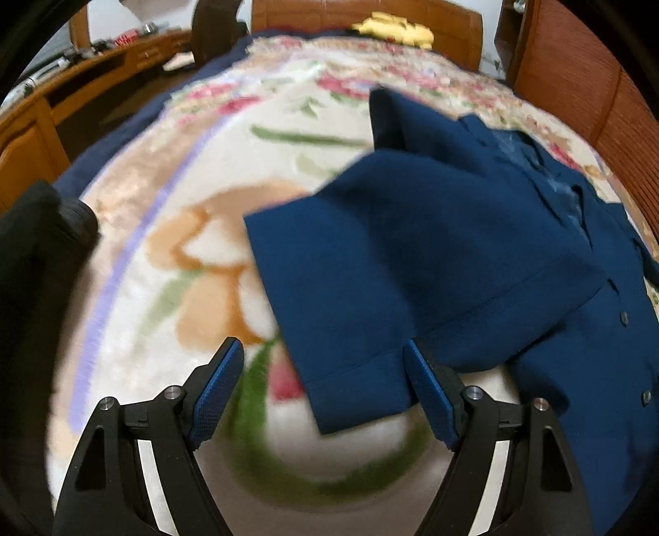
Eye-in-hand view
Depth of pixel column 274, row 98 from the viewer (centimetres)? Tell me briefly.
28 centimeters or so.
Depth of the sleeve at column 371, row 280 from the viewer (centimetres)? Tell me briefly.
12 centimeters or so.
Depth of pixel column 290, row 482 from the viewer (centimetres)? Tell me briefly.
8 centimeters or so.
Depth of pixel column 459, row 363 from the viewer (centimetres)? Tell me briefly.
10 centimeters or so.
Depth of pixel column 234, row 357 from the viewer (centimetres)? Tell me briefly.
9 centimeters or so.
